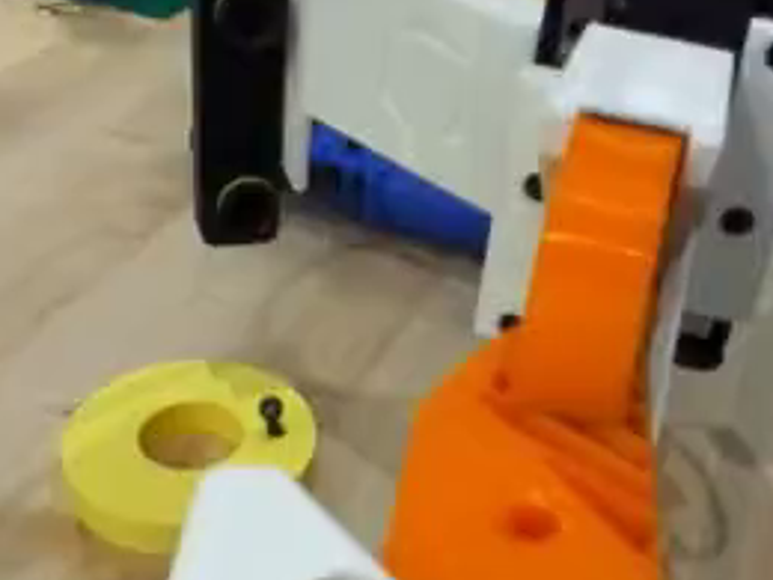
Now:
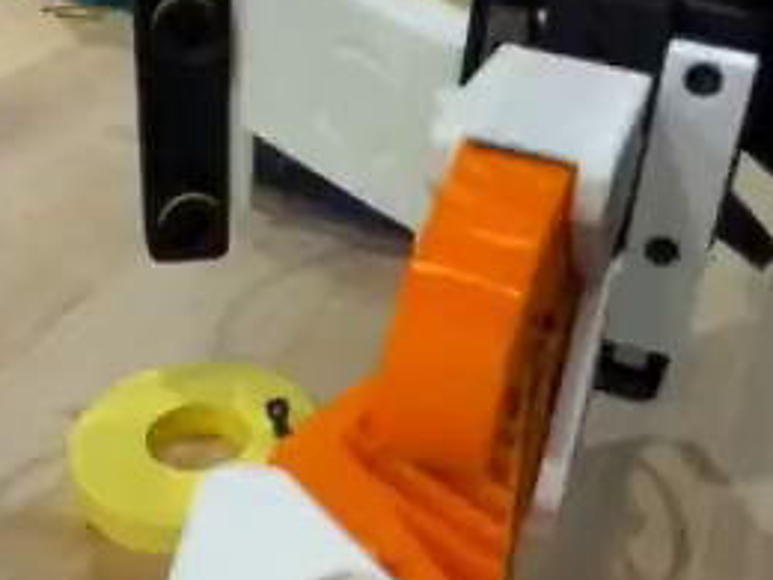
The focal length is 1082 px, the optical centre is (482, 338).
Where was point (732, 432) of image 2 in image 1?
[726, 433]
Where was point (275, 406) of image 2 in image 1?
[268, 405]
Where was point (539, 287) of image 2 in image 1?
moved
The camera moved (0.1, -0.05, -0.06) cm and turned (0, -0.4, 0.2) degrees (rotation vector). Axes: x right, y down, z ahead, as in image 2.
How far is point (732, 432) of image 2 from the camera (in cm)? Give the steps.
Same point in image 1: (726, 433)
Lens distortion: small
Without the rotation = (726, 433) rotated by (0, 0.4, -0.2) degrees = (734, 432)
Shift in x = 734 - 732 = 2 px, too small to triangulate
Depth ≈ 44.7 cm
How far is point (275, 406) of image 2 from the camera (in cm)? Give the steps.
Same point in image 1: (268, 405)
Lens distortion: small
Without the rotation = (268, 405) rotated by (0, 0.4, -0.2) degrees = (276, 406)
Shift in x = 276 - 275 = 1 px, too small to triangulate
Depth ≈ 39.8 cm
